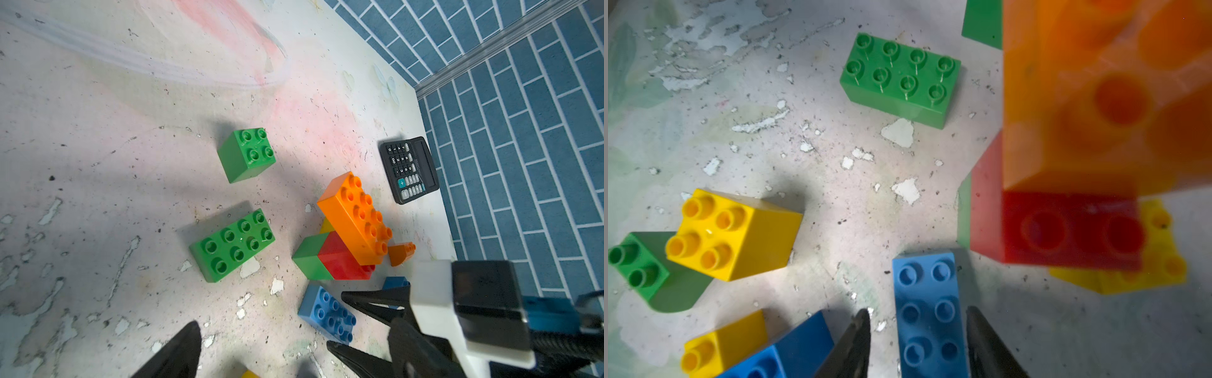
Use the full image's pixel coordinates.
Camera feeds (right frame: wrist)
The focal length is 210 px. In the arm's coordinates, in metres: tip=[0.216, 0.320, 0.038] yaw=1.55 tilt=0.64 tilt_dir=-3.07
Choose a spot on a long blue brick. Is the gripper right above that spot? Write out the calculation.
Long blue brick: pixel (930, 310)
Spot straight below the gripper: (914, 313)
Error right in the image ≈ 0.007 m
Error up in the image ≈ 0.001 m
Image right, in the arm's axes = (cos(yaw), sin(yaw)) = (cos(1.55), sin(1.55)) = (0.021, 1.000)
Image up, in the arm's axes = (-sin(yaw), cos(yaw)) = (-1.000, 0.021)
Move = error right × image right + error up × image up = 0.007 × (0.021, 1.000) + 0.001 × (-1.000, 0.021) = (-0.001, 0.007) m
Target = tip + move = (0.216, 0.320) + (-0.001, 0.007) = (0.215, 0.327) m
Distance to move = √((-0.001)² + 0.007²) = 0.007 m
Lined up (within 0.02 m)? 0.007 < 0.02, so yes
